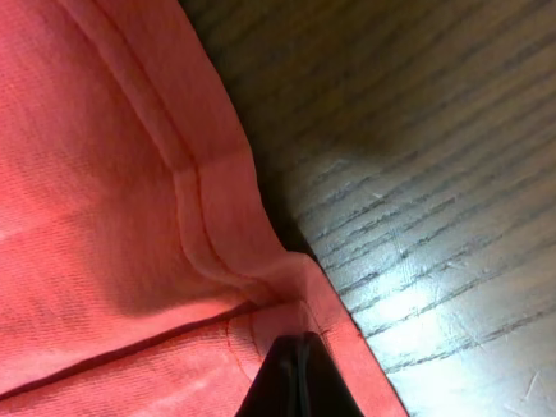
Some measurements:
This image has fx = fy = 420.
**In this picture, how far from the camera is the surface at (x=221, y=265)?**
9.5 cm.

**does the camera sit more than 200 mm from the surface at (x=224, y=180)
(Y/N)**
N.

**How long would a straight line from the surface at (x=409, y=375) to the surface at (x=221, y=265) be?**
6.1 cm.

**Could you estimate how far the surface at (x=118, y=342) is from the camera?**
10.7 cm.

